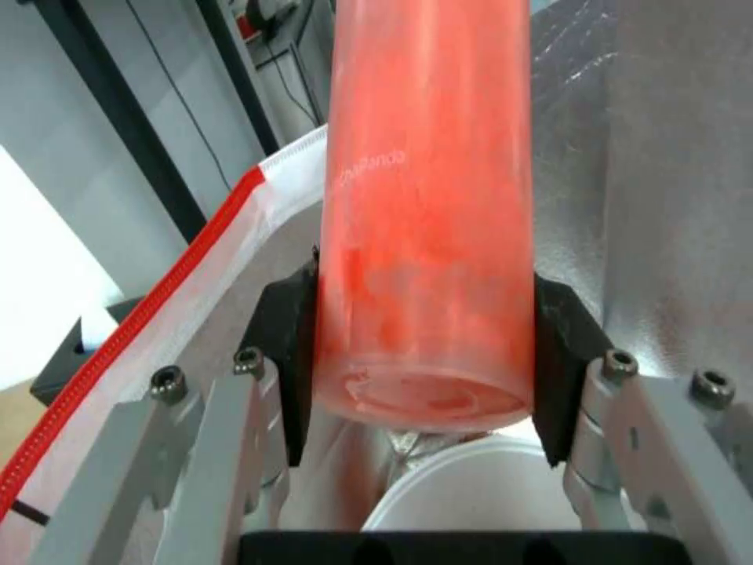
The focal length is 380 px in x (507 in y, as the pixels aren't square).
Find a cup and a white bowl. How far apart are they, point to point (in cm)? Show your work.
Cup: pixel (428, 228), depth ≈ 8.9 cm
White bowl: pixel (471, 486), depth ≈ 28.5 cm
Difference across the image ≈ 13.7 cm
Depth difference = 28.5 − 8.9 = 19.6 cm
Straight-line distance = √(difference across the image² + depth difference²) = √(13.7² + 19.6²) = 23.9 cm
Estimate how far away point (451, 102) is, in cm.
9.4
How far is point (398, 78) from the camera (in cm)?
9.7
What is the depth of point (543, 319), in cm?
9.5
